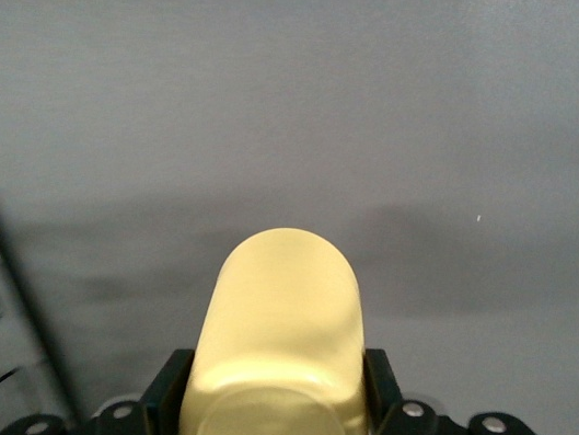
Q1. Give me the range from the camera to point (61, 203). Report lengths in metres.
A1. 0.302

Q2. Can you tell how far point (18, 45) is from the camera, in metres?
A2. 0.273

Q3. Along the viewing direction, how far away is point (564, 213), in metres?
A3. 0.278

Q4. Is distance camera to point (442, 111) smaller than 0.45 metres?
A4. yes

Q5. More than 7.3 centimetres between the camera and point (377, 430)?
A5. yes

